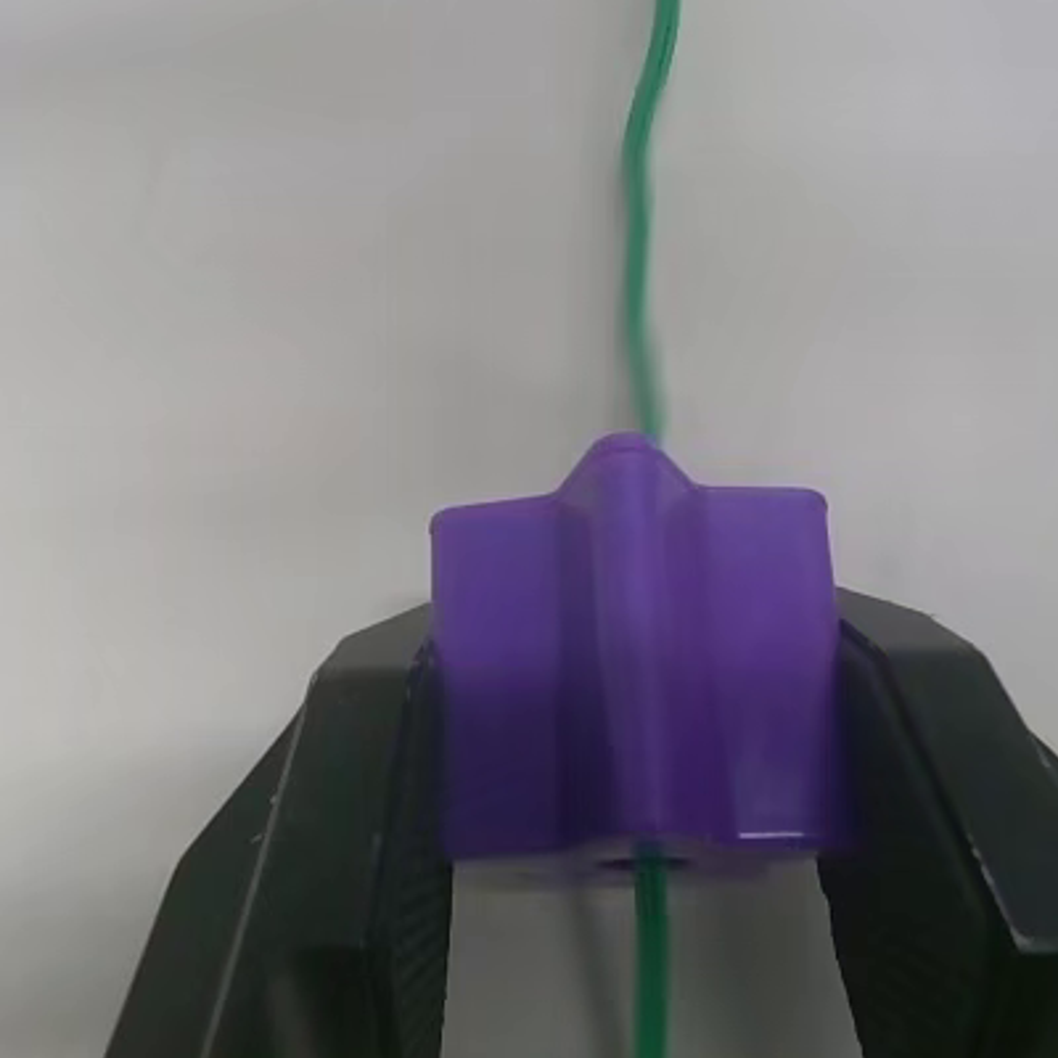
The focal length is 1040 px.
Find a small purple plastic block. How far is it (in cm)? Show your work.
Pixel: (638, 625)
Endpoints: (438, 659), (834, 642)
Size in pixels = sqrt((834 - 438)^2 + (659 - 642)^2) = 396 px
Physical size ≈ 3.1 cm
Distance = focal length * physical size / size in pixels = 1040 * 3.1 / 396 = 8.1 cm
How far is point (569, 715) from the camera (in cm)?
7.8
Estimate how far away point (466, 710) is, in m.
0.081
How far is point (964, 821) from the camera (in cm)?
6.2
